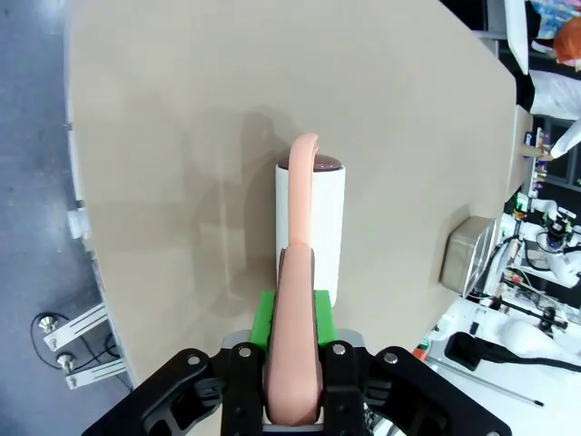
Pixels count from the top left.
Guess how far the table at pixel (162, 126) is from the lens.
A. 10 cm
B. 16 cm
B
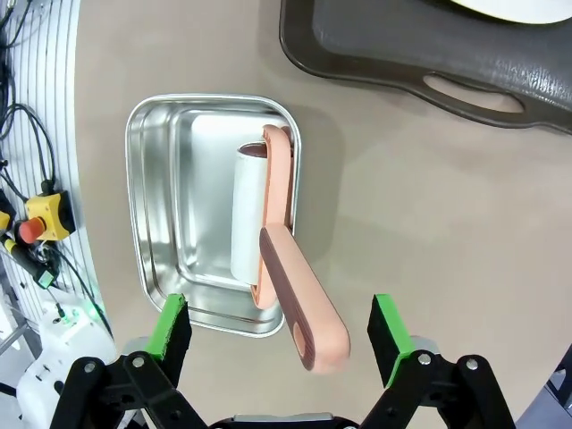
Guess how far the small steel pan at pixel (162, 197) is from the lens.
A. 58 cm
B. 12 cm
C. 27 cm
C
